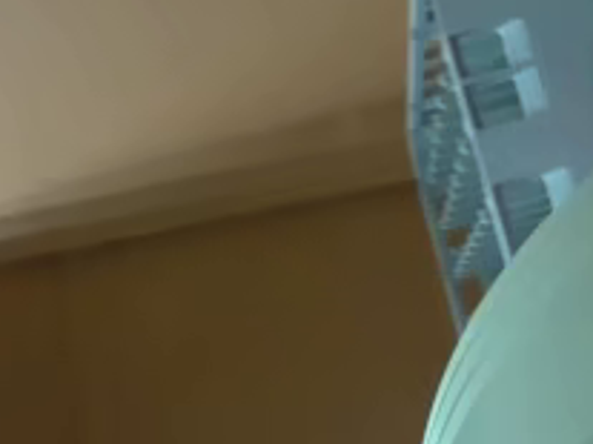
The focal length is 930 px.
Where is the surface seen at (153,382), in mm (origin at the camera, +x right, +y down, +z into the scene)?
(-175, 202, 1216)

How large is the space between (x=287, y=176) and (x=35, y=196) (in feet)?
1.044

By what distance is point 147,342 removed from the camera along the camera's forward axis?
4.036 feet

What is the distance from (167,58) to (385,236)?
0.444 meters

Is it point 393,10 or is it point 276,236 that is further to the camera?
point 276,236

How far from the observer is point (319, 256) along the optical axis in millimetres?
1239

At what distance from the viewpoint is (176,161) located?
1.191 meters

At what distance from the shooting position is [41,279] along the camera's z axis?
1.265 m

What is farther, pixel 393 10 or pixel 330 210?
pixel 330 210

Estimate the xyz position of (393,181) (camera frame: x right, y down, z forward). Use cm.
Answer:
(13.5, -5.5, 125.5)

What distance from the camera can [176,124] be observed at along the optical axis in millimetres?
1076

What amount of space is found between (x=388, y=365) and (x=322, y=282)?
0.454 feet

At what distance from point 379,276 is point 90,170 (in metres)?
0.387

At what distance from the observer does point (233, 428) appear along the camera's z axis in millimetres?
1193

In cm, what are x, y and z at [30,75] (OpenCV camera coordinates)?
(-24.2, -13.6, 89.1)

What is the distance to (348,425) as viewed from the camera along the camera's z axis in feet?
3.875

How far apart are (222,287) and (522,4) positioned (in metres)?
0.769

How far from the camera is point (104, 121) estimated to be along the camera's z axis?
1.031m

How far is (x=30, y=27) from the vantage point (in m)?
0.808

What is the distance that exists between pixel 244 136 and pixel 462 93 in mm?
627
